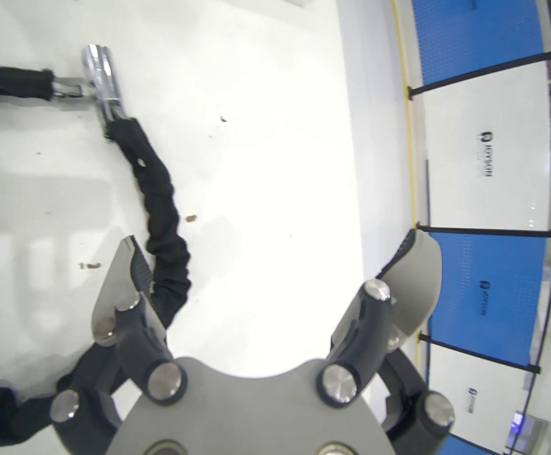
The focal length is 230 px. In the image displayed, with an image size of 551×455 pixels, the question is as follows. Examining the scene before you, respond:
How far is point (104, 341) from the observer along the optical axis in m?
0.074

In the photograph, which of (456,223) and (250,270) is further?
(456,223)

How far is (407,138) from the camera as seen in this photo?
2298 millimetres

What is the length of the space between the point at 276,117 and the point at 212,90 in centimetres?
8.3

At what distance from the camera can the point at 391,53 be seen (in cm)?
201.4

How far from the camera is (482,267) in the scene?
230.0cm

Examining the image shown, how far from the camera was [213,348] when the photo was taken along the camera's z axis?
0.224 m

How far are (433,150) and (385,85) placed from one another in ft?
2.892

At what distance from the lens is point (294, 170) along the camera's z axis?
0.293 metres

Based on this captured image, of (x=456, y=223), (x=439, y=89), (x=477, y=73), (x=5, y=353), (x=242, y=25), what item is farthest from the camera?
(x=456, y=223)

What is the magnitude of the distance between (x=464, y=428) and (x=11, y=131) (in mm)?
4619

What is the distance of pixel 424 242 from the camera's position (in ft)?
0.324

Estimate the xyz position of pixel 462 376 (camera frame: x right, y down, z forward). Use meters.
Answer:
(2.243, 1.786, 2.741)

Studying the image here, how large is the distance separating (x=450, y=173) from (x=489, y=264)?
3.119 feet

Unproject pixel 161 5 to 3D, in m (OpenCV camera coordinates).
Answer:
(-0.093, -0.181, 0.167)

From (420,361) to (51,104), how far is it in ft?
13.088

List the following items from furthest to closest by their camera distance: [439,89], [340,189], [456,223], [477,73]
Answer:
[456,223] > [439,89] > [477,73] > [340,189]

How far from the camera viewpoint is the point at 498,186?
80.67 inches

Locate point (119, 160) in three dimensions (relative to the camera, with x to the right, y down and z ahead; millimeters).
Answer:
(-115, -49, 157)

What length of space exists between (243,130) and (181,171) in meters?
0.082

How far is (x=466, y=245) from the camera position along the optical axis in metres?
2.352

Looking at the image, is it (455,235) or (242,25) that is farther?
(455,235)

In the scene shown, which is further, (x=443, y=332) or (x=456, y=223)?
(x=443, y=332)
